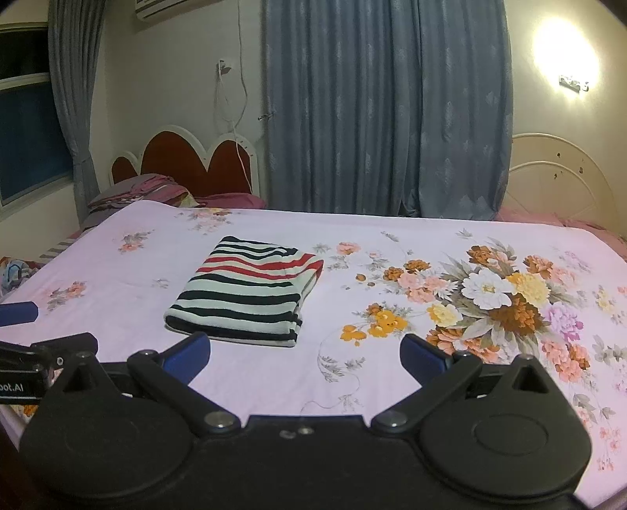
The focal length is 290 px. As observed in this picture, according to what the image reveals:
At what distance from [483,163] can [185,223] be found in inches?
65.75

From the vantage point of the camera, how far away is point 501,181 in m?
1.450

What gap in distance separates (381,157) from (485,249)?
1178mm

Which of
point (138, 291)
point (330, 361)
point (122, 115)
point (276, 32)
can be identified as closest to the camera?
point (330, 361)

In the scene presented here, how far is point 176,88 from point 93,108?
777mm

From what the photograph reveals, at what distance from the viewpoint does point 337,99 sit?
1496 millimetres

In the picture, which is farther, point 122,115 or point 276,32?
point 122,115

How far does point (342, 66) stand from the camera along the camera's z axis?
1390mm

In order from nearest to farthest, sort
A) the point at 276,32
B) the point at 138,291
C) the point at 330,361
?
the point at 330,361 → the point at 138,291 → the point at 276,32

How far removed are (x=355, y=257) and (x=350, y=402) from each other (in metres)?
0.352

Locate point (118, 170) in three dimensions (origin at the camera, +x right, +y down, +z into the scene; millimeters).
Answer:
(-1525, -783, 1900)

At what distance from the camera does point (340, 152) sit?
164.4 centimetres

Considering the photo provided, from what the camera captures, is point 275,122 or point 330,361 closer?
point 330,361

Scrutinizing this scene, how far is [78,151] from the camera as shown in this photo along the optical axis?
1526 mm

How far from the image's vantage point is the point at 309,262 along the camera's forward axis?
1.917ft

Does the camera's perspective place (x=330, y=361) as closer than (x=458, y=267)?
Yes

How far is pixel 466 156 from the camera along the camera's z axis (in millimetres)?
1468

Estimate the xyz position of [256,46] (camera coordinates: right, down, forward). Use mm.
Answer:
(-321, -1409, 1440)

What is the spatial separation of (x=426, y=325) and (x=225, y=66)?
6.342 ft

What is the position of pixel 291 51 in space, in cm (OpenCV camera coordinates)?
(-9.0, -129.0, 139.1)

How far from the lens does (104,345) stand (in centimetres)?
37.1

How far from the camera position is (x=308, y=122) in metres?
1.594

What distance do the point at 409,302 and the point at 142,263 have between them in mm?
591
